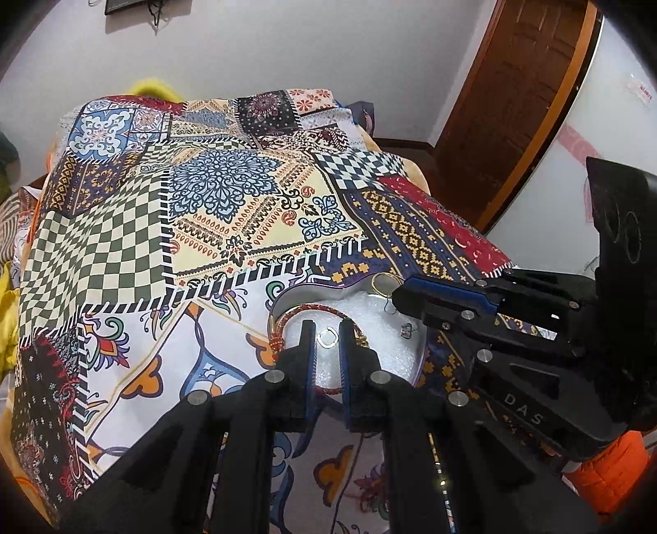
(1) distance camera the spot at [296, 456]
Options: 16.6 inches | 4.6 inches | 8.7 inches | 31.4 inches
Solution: 4.6 inches
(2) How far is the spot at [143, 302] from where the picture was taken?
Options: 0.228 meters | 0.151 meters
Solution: 0.151 meters
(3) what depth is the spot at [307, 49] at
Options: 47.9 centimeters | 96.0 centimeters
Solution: 96.0 centimeters
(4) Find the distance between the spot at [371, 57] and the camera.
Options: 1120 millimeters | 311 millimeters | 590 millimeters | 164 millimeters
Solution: 1120 millimeters
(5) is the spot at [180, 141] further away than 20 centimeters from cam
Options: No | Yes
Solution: Yes
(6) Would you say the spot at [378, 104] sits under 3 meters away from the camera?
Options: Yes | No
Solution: Yes
